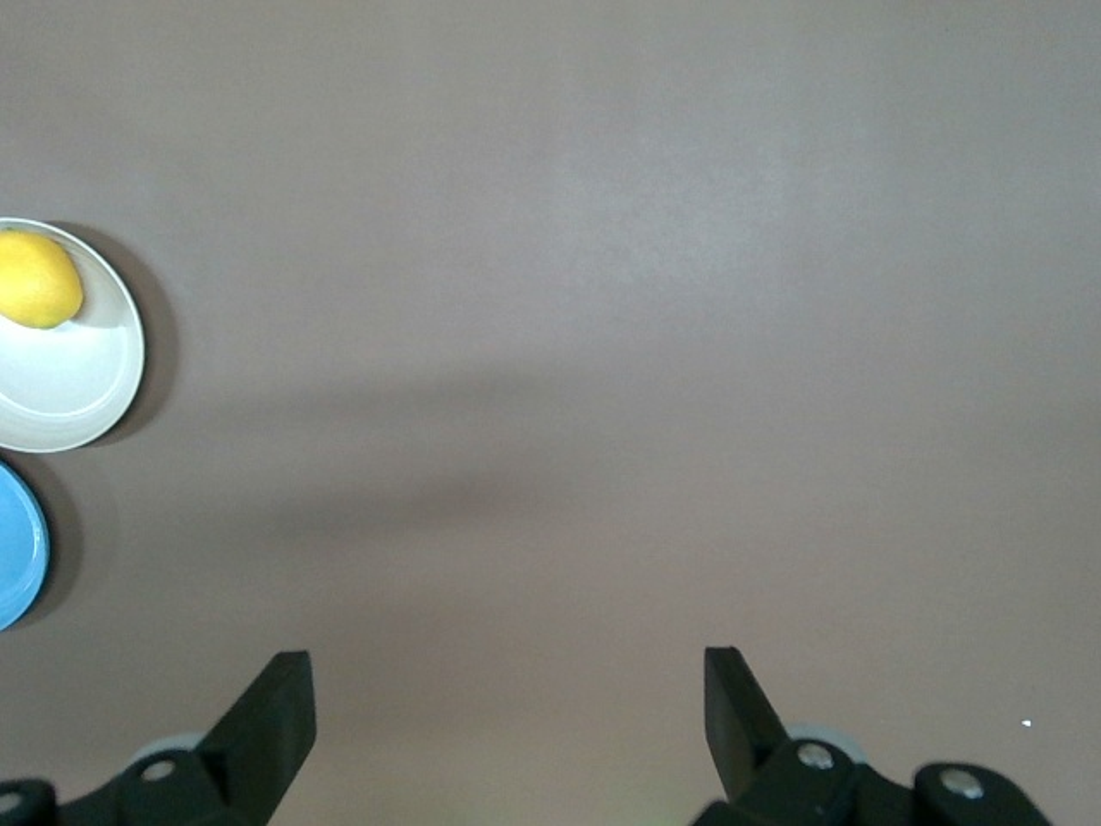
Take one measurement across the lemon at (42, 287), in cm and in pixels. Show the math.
Physical size ~ 7.4 cm
Edge pixels: (42, 236), (42, 327)
Size in the image = 327 - 236 = 91 px
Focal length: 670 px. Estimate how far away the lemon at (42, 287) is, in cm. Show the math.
Depth = focal length * physical size / size in the image = 670 * 7.4 / 91 = 54.5 cm
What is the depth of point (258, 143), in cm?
56.5
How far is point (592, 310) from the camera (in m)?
0.588
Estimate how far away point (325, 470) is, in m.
0.618
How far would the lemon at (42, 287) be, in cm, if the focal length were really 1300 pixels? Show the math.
Depth = focal length * physical size / size in the image = 1300 * 7.4 / 91 = 105.7 cm
